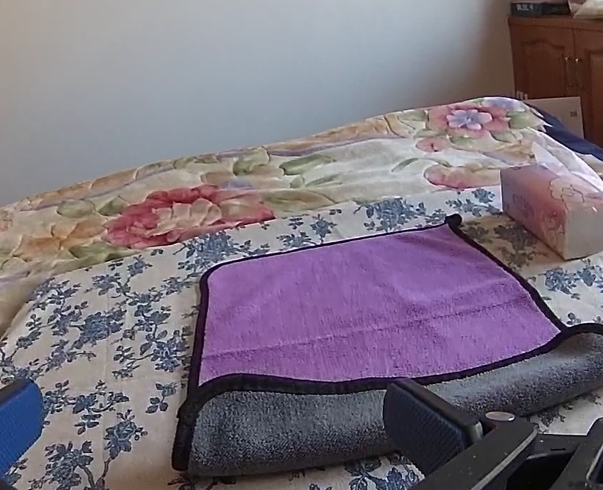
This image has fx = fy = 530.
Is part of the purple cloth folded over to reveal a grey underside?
Yes, the near edge of the cloth is folded over and shows a grey side.
From where this photo was taken, how far away is the blue-flowered cloth located at (106, 324) in centimetres?
48.2
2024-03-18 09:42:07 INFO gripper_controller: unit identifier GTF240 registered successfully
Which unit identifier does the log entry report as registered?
The log entry reports the unit identifier GTF240.
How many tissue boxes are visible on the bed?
One.
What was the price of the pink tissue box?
The photo cannot show that.
